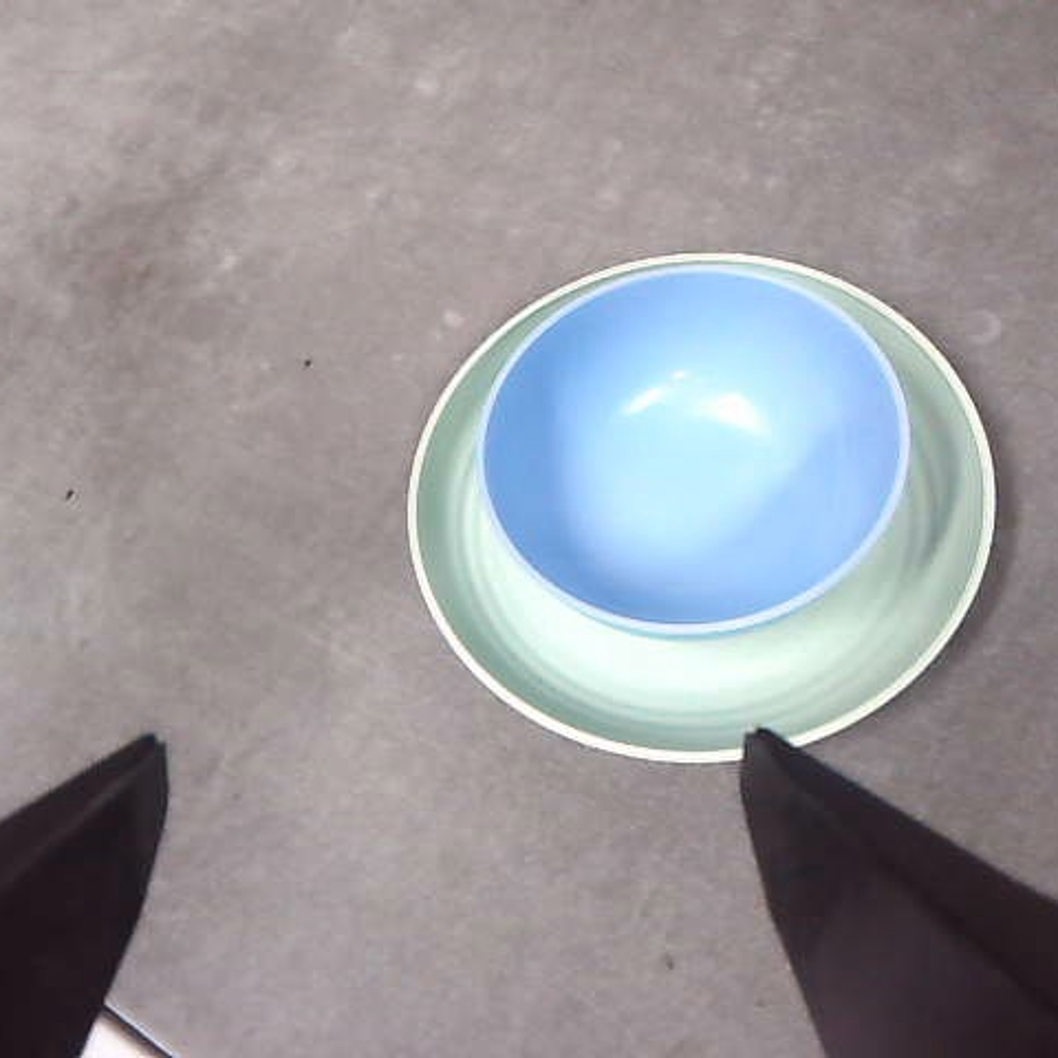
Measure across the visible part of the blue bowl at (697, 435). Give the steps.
Real span ≈ 13.5 cm
Opposite edges: (481, 450), (907, 450)
Span in the image = 907 - 481 = 426 px
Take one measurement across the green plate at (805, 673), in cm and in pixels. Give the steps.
Real span ≈ 20.0 cm
Opposite edges: (408, 506), (992, 506)
Span in the image = 992 - 408 = 584 px
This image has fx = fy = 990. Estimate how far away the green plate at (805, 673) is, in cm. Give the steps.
Depth = focal length * real span / span in the image = 990 * 20.0 / 584 = 33.9 cm
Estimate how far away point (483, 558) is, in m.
0.382
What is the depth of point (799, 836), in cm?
10.4
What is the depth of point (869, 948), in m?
0.092
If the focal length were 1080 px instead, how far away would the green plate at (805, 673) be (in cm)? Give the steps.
Depth = focal length * real span / span in the image = 1080 * 20.0 / 584 = 37.0 cm
